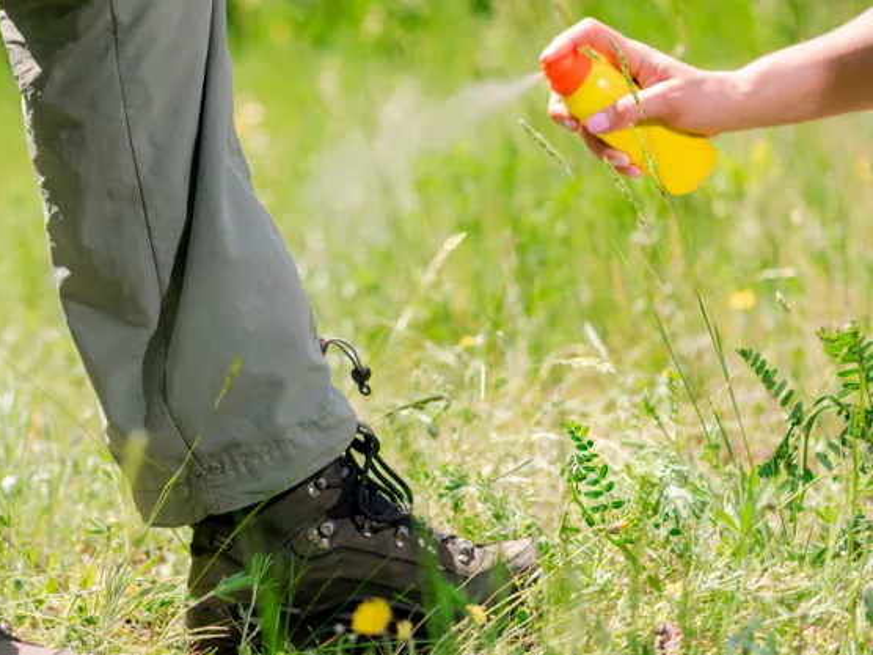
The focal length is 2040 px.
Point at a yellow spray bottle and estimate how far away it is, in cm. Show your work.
Location: (653, 135)
Edge pixels: (551, 60), (704, 179)
Size in pixels = √((704 − 551)² + (179 − 60)²) = 194 px
True size ≈ 14.5 cm
Depth = focal length × true size / size in pixels = 2040 × 14.5 / 194 = 152.5 cm
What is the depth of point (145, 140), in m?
1.359
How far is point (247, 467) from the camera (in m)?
1.385
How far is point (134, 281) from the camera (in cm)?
136.9
